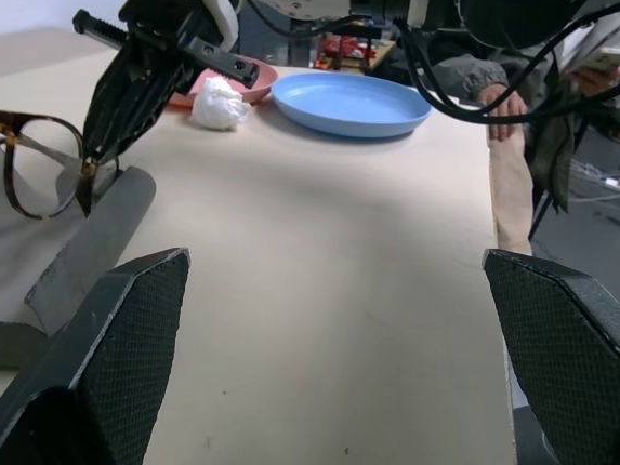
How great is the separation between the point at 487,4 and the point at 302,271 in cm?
20.1

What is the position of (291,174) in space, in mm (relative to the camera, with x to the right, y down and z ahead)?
(-17, -53, 387)

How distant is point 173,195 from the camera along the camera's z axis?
0.334 meters

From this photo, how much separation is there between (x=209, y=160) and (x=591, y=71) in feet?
3.407

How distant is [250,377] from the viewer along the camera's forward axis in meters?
0.202

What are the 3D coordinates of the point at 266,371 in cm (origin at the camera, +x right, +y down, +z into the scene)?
(-2.1, 6.7, 20.6)

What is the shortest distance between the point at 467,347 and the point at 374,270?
75 millimetres

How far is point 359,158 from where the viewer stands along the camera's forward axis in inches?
17.08

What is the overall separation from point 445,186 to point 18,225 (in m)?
0.345

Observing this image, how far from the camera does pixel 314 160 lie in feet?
1.368

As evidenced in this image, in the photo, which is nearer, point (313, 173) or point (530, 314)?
point (530, 314)

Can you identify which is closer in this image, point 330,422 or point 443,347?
point 330,422

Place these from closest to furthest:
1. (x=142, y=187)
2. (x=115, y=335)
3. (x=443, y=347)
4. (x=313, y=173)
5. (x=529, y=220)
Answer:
(x=115, y=335) → (x=443, y=347) → (x=142, y=187) → (x=313, y=173) → (x=529, y=220)

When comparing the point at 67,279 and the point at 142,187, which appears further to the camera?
the point at 142,187

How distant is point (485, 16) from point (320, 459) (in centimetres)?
26.6

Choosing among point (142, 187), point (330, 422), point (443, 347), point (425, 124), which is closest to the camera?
point (330, 422)

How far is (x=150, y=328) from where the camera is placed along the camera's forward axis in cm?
7.7

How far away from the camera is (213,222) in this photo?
309mm

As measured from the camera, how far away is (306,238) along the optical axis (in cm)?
30.5

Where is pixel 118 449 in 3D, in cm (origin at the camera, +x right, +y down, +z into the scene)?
(-2.9, 3.3, 6.4)

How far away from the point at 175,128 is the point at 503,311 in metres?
0.422

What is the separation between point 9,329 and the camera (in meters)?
0.177

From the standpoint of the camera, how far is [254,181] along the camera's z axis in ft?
1.211
